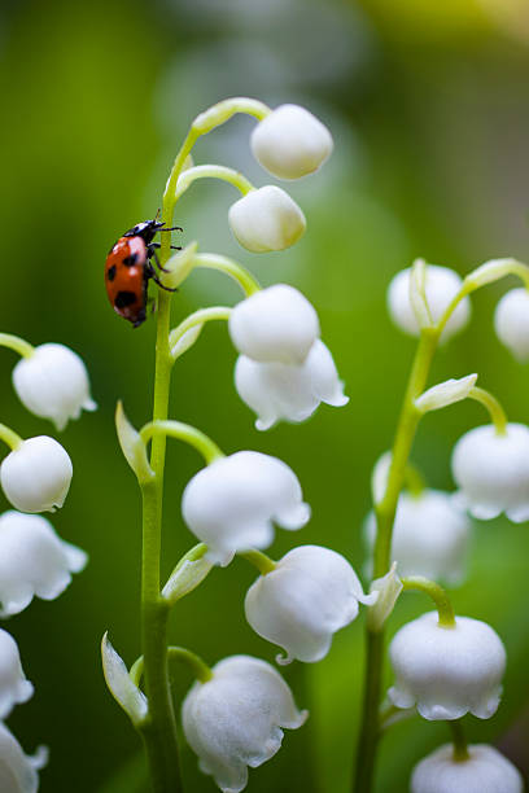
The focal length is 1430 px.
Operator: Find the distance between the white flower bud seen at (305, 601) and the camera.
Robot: 3.3 inches
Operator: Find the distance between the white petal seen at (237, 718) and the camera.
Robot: 3.3 inches
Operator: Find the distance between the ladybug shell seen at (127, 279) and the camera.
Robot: 3.4 inches
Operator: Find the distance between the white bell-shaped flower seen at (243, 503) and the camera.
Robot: 3.0 inches
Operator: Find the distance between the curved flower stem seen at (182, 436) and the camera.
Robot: 3.1 inches
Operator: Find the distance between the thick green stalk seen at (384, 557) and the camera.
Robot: 3.6 inches
